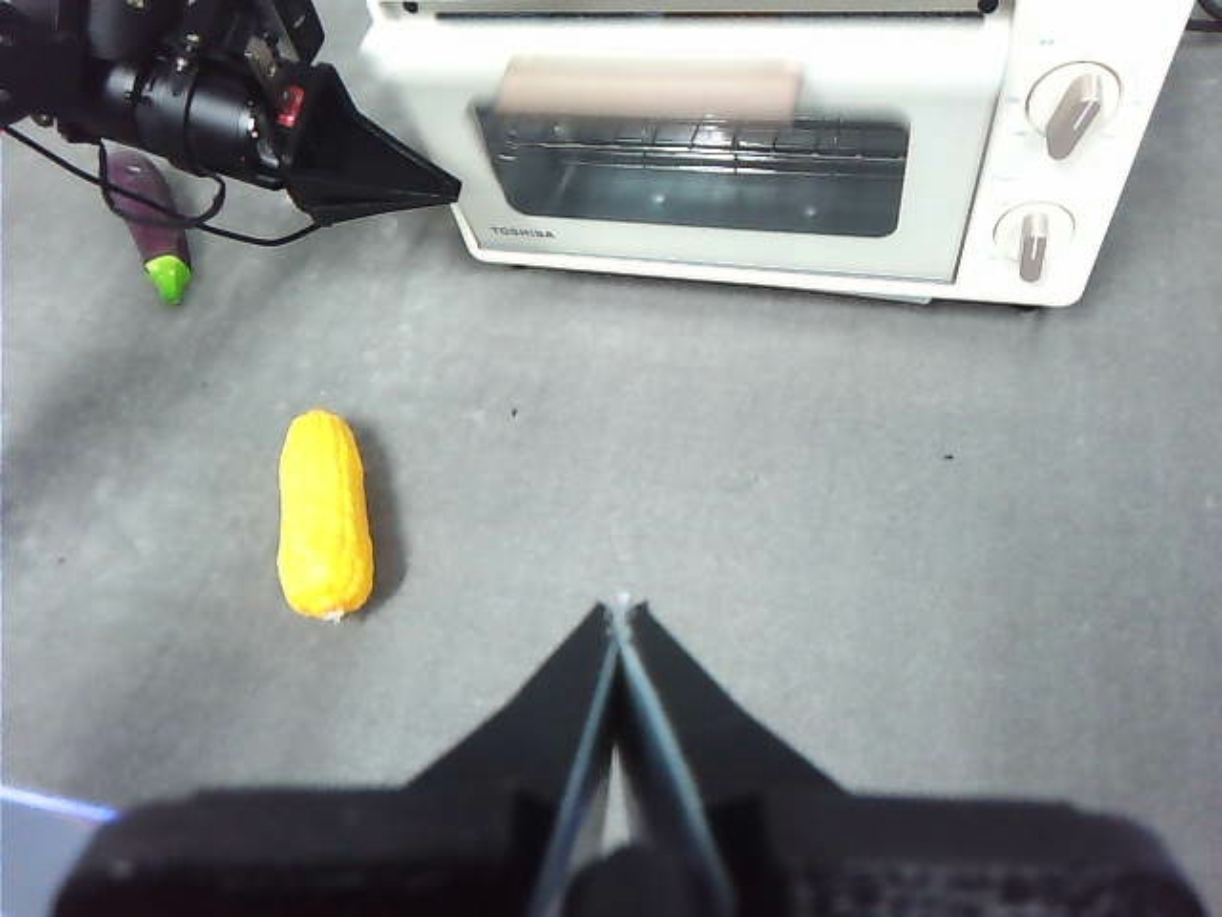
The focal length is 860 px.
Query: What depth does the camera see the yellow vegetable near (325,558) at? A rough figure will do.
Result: Looks like 17 in.
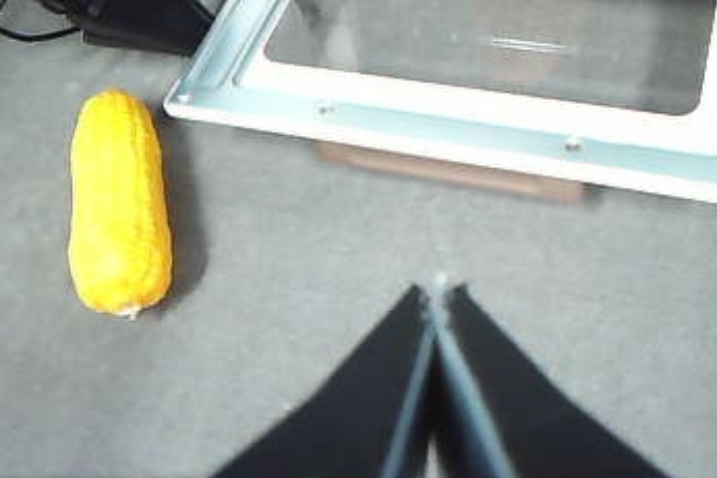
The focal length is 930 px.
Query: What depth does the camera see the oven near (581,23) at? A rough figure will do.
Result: Looks like 21 in.
